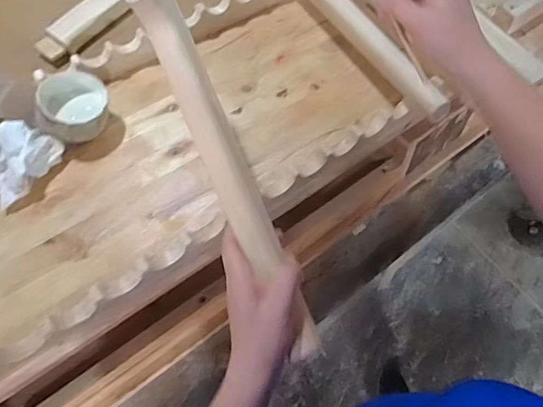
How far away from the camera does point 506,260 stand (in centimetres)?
143.2

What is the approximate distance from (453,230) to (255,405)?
4.260 feet

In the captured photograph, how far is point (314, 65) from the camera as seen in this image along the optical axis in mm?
669

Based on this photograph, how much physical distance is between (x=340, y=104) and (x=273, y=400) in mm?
996

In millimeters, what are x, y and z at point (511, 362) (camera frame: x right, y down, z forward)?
(739, 486, 1310)

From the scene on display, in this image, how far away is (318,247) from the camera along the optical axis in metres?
0.724

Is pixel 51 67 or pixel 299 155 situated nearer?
pixel 299 155

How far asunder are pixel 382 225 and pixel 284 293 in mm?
386

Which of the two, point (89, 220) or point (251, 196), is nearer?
point (251, 196)

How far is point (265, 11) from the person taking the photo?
28.69 inches

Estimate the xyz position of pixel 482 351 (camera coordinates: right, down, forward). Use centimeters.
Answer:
(66.1, 45.8, 133.8)

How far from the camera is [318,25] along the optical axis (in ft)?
2.320

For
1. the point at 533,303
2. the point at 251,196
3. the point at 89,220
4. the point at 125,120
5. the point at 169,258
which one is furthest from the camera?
the point at 533,303

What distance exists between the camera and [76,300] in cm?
54.3

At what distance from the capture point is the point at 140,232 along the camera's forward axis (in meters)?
0.576

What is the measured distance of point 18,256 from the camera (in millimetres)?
574

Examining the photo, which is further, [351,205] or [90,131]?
[351,205]

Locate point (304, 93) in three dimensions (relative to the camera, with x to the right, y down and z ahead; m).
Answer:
(0.052, -0.168, 0.648)

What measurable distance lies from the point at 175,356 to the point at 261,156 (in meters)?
0.321

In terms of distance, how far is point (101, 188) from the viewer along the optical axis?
605 millimetres

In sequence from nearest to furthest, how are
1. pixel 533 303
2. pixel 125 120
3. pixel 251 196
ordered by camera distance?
pixel 251 196, pixel 125 120, pixel 533 303

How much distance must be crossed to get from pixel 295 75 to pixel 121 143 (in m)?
0.269

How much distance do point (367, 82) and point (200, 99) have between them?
12.12 inches
